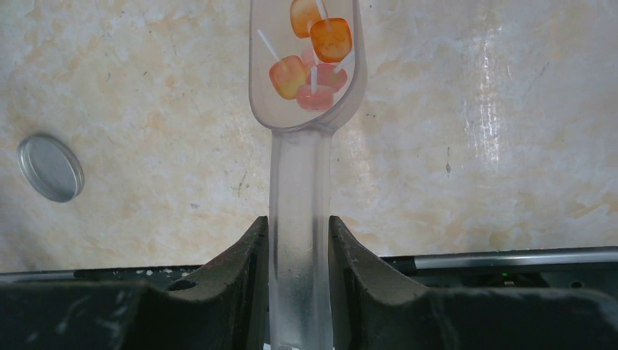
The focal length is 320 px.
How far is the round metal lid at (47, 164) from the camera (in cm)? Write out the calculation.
Real size ≈ 8.8 cm
Edge pixels: (23, 140), (77, 194)
Size in pixels = √((77 − 23)² + (194 − 140)²) = 76 px
Depth = focal length × real size / size in pixels = 320 × 8.8 / 76 = 37.1 cm
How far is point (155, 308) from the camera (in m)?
0.036
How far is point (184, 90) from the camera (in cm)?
29.9
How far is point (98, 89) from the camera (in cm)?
32.5
